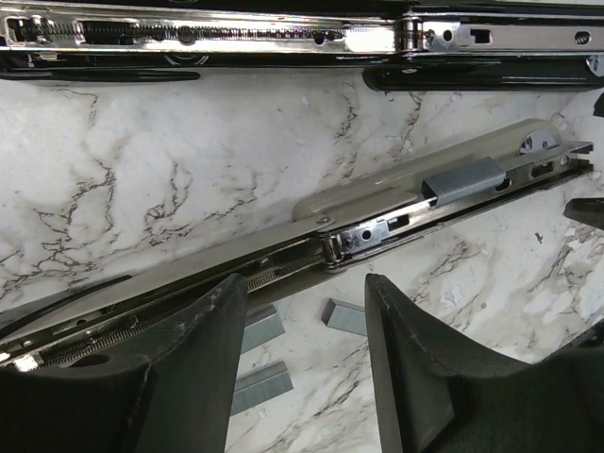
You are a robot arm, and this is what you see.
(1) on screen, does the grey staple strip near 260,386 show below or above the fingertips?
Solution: In the picture, the grey staple strip near 260,386 is below the fingertips.
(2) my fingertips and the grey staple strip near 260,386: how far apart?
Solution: Close to 77 mm.
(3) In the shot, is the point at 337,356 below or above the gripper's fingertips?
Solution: The point at 337,356 appears below the gripper's fingertips in the shot.
